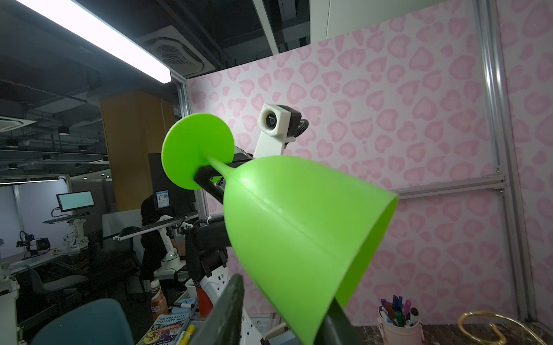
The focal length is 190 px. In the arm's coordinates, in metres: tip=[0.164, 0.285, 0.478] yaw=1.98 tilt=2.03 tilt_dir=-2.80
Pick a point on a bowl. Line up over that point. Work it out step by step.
Bowl: at (299, 227)
Spot straight below the gripper: (274, 293)
Offset right in the picture ~ 0.016 m
Offset up in the picture ~ -0.014 m (measured parallel to the ground, though from here the point appears above the landing spot)
Picture right, in the arm's axes = (cos(yaw), sin(yaw)) = (cos(1.98), sin(1.98)) = (-0.398, 0.917)
Picture up, in the arm's axes = (-sin(yaw), cos(yaw)) = (-0.917, -0.398)
Move = offset right * picture right + offset up * picture up = 0.016 * (-0.398, 0.917) + (-0.014) * (-0.917, -0.398) = (0.006, 0.020) m
Target = tip + move = (0.164, 0.285) + (0.006, 0.020) = (0.170, 0.305) m
Distance to move = sqrt(0.006**2 + 0.020**2) = 0.021 m
Lined up before moving (within 0.02 m)? 0.021 >= 0.02, so no
